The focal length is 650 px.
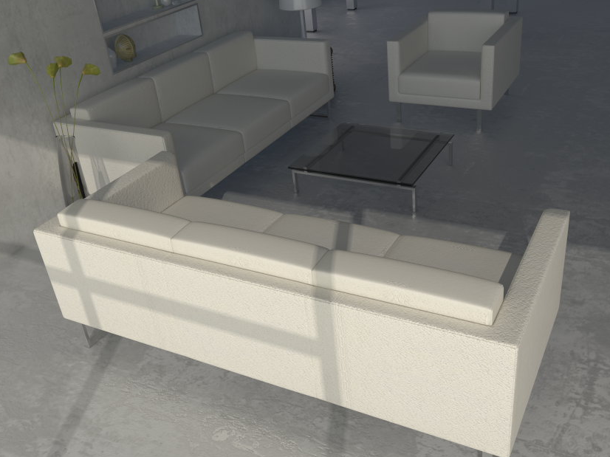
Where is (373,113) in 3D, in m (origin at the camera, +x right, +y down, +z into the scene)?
(0.52, -0.88, 4.99)

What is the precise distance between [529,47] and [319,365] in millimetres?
4918

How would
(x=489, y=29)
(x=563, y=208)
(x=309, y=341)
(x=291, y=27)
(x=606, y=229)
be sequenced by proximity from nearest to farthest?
(x=309, y=341)
(x=606, y=229)
(x=563, y=208)
(x=489, y=29)
(x=291, y=27)

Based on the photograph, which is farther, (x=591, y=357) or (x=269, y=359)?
(x=591, y=357)

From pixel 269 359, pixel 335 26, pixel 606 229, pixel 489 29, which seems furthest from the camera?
pixel 335 26

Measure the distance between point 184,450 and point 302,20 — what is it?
3.86 metres

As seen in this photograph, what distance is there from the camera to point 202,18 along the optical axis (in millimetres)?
4725

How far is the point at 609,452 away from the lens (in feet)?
6.95

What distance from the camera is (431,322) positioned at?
1859 mm

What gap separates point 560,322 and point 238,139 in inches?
82.8

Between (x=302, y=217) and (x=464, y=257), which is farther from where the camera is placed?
(x=302, y=217)

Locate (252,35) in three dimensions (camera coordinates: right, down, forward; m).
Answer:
(-0.39, -1.45, 4.89)

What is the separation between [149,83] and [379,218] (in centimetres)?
166

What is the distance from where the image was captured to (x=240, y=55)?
4.79 metres

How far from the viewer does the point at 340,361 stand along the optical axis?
6.88 feet

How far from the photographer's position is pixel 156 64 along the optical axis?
440cm

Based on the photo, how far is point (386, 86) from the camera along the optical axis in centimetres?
549

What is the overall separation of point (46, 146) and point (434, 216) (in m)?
2.21

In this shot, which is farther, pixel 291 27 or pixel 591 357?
pixel 291 27

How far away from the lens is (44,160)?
374 cm

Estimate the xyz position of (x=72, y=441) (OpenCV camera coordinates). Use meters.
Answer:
(-0.84, 0.77, 2.41)

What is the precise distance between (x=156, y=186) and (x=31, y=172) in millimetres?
1045

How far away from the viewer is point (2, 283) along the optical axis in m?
3.40
